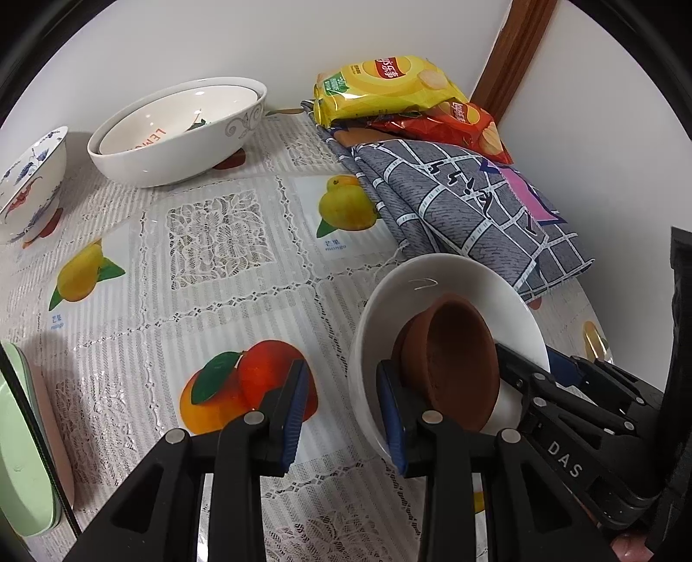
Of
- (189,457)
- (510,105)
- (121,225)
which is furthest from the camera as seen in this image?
(510,105)

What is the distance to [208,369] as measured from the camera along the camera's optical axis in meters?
0.14

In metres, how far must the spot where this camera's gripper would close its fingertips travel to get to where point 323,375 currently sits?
0.03

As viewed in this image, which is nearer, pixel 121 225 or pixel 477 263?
pixel 477 263

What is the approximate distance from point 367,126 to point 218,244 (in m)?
0.24

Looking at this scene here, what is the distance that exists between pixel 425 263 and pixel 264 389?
4.38 inches

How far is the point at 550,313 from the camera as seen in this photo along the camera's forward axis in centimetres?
21.8

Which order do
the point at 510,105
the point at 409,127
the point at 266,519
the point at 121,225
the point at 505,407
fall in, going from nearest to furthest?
the point at 266,519
the point at 505,407
the point at 121,225
the point at 409,127
the point at 510,105

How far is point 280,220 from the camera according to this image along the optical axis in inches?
7.85

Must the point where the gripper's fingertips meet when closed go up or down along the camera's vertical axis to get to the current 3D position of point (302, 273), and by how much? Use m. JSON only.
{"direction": "up", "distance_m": 0.054}

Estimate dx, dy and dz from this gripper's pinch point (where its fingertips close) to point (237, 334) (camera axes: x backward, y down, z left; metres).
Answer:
(-0.022, -0.014, 0.064)

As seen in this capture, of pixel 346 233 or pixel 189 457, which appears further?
pixel 346 233

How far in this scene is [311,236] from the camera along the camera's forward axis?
0.20 meters

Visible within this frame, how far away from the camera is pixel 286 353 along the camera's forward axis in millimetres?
154

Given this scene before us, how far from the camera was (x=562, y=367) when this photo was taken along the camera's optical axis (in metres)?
0.12

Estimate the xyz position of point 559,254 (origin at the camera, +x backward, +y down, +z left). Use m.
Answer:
(-0.224, -0.052, -0.246)

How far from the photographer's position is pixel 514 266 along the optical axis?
0.458ft

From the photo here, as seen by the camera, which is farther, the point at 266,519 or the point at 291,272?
the point at 291,272

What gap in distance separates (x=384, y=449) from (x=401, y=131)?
0.34m

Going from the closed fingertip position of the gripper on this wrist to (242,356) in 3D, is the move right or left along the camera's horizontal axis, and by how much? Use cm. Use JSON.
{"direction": "left", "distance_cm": 5.9}

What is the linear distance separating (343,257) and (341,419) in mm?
112

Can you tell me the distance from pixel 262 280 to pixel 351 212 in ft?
0.32

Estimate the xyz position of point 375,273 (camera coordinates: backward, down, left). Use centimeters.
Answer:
(-19.2, -1.9, -2.4)

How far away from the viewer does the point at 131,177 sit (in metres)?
0.15

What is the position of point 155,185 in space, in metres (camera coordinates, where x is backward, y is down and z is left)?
(-0.177, -0.102, 0.166)

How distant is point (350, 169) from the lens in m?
0.24

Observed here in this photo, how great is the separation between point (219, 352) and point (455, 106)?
41.5 cm
